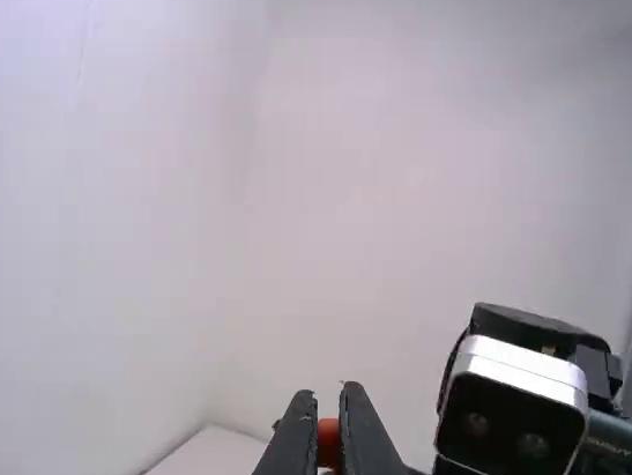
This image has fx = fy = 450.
### what depth is the spot at pixel [170, 6] at
[centimeters] Round it. Just the number.
67

### Tell me how far into the scene the spot at pixel [225, 19] sits, measured from the camera. [centimeters] Round it. Just the number.
81

### Nearer to camera: the spot at pixel [343, 89], or the spot at pixel [606, 194]?
spot at pixel [606, 194]

### Give me the depth of the spot at pixel [262, 255]. [centimeters] Round it. Just the number.
97

### Quick sanity check: the spot at pixel [203, 373] more than 48 cm out from the camera?
yes

### What's the depth to the spot at pixel [203, 192]? [centimeters] Round it. Just the number.
84

